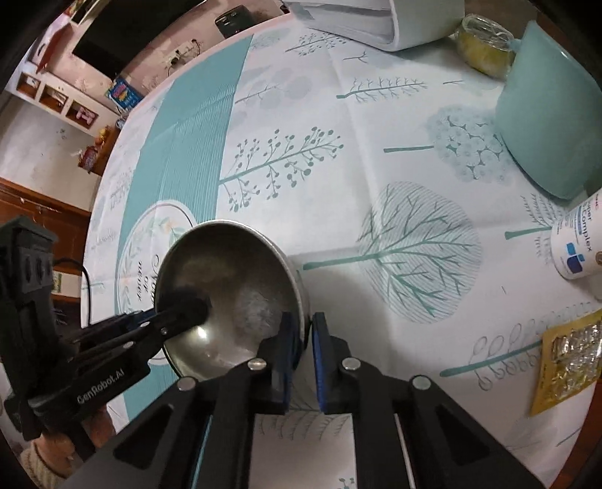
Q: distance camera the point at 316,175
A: 175 millimeters
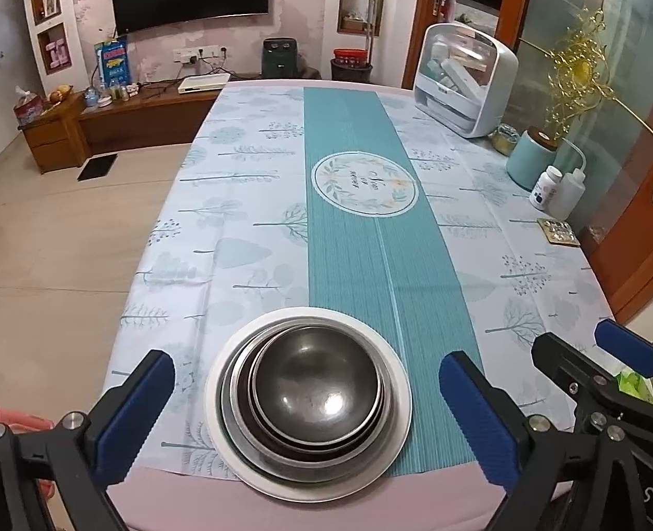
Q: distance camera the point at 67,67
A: 1408 millimeters
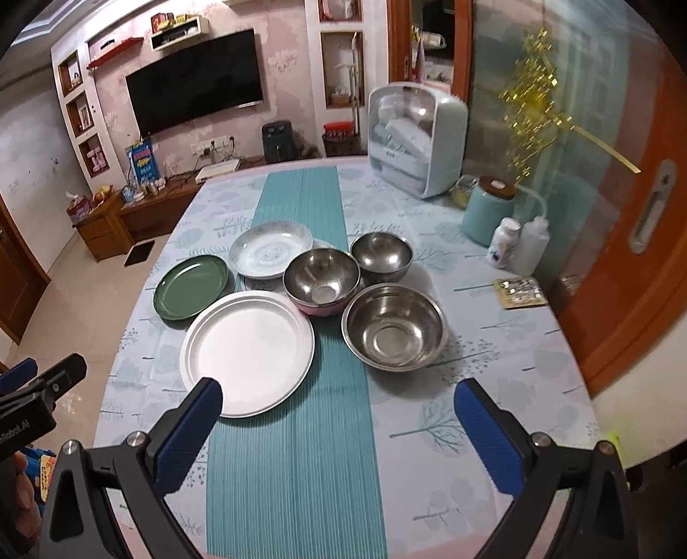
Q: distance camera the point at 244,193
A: 773 millimeters
